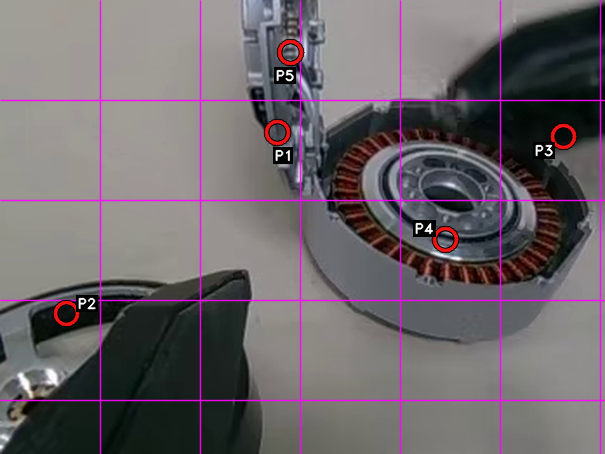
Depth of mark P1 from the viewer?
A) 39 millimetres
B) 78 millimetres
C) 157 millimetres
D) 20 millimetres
C)
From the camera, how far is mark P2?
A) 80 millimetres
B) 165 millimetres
B)
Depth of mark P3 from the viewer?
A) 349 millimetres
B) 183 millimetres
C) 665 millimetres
B)
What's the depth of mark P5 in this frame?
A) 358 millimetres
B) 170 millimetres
B)
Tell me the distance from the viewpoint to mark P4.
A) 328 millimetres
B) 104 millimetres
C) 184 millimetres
C)
